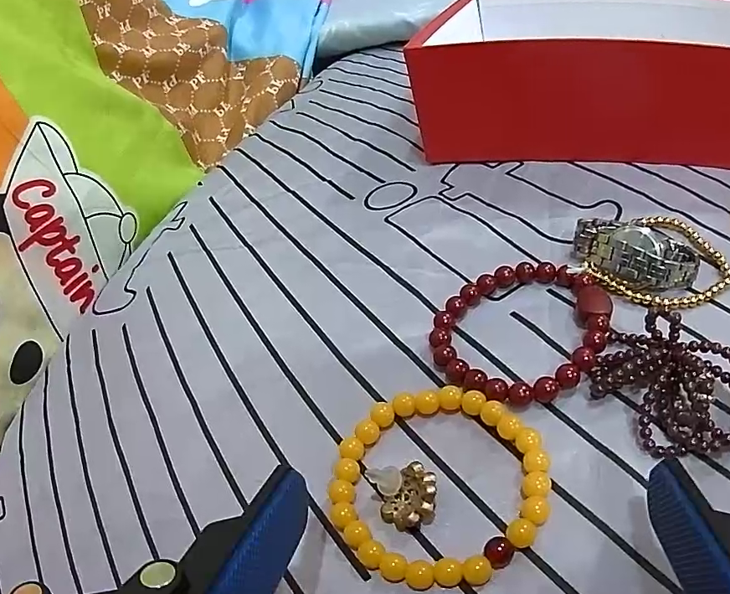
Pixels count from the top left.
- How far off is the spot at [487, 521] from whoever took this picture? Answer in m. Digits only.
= 0.124
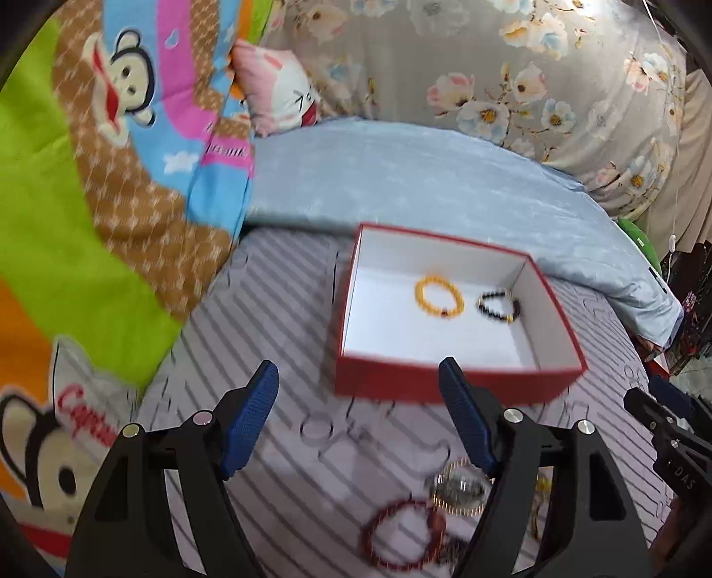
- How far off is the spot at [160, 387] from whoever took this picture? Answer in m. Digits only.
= 0.190
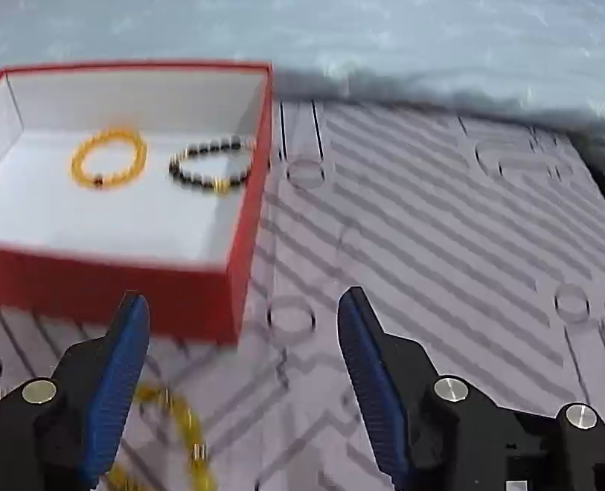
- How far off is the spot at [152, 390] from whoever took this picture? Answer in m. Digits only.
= 0.212
